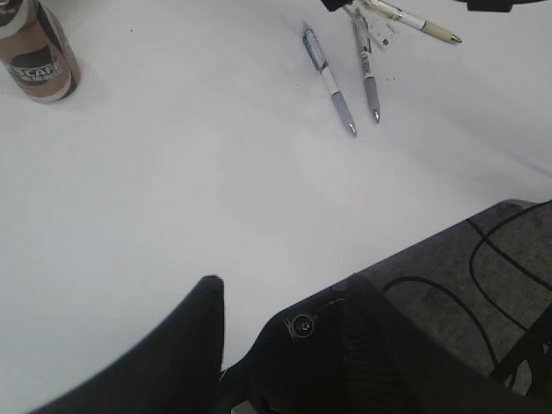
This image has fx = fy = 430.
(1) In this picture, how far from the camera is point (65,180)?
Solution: 16.1 inches
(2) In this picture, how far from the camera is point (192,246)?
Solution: 16.6 inches
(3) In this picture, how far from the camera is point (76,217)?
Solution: 15.9 inches
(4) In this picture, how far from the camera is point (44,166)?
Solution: 16.1 inches
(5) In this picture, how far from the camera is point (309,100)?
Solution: 19.0 inches
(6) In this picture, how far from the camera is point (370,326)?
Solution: 3.6 inches
